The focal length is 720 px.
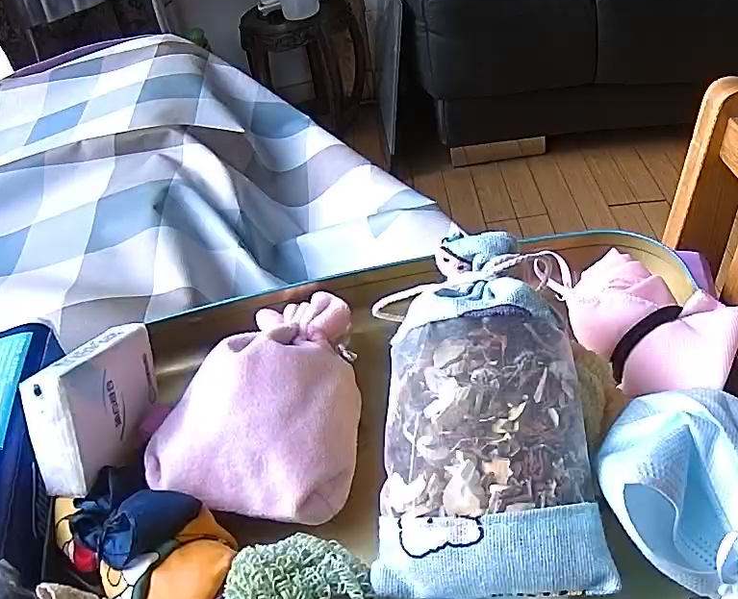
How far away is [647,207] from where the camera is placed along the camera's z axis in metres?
1.000

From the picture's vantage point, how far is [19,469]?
0.278m

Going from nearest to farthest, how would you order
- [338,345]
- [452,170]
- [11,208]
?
[338,345] → [11,208] → [452,170]

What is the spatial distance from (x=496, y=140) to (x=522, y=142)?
44 mm

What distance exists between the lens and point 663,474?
198 millimetres

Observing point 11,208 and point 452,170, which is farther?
point 452,170

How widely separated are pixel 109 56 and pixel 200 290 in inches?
18.73

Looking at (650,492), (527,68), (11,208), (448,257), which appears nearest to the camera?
(650,492)

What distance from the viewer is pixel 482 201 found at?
106.7cm

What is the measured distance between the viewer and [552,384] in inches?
8.65

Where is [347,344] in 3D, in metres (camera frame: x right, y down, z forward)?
(-0.010, 0.021, 0.343)

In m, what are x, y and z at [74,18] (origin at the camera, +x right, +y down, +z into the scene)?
(-0.491, -0.465, 1.035)

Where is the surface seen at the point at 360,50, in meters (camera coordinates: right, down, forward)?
(-0.031, -0.446, 1.236)

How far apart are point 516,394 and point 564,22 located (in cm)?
85.7

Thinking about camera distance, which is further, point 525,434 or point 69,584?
point 69,584

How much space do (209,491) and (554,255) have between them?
7.08 inches

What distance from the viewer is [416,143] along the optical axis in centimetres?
115.5

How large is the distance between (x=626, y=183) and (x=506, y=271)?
0.891 metres

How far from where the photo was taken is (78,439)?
0.888ft

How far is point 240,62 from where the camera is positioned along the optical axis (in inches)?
49.14

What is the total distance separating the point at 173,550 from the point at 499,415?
130mm

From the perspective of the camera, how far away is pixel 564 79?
100.4cm

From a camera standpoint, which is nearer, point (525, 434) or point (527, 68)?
point (525, 434)
